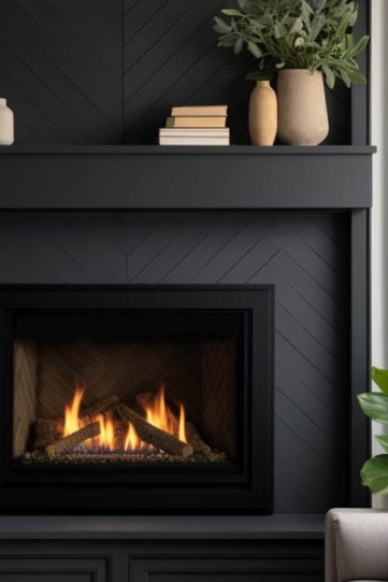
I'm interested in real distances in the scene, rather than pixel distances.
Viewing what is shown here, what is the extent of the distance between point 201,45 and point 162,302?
935 millimetres

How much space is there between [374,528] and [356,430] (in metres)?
0.79

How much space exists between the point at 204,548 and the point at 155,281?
0.98 metres

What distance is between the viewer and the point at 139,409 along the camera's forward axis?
4.03 meters

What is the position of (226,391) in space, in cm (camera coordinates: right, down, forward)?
(12, 37, 400)

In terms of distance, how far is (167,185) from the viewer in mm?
3670

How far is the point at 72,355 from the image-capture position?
4.01 m

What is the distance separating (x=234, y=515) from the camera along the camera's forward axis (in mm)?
3870

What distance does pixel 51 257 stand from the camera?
12.8 feet

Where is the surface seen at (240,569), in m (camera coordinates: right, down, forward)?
(0.16, 0.95, 3.62)

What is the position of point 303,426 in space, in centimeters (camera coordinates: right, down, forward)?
(40, 50, 393)

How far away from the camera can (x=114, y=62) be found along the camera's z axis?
3868mm

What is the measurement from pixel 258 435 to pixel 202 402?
278mm

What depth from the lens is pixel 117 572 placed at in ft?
11.7

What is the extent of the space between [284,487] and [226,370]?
48 centimetres

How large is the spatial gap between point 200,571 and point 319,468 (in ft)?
2.04

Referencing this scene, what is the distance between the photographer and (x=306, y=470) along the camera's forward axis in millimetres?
3925

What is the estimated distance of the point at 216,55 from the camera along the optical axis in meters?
3.91
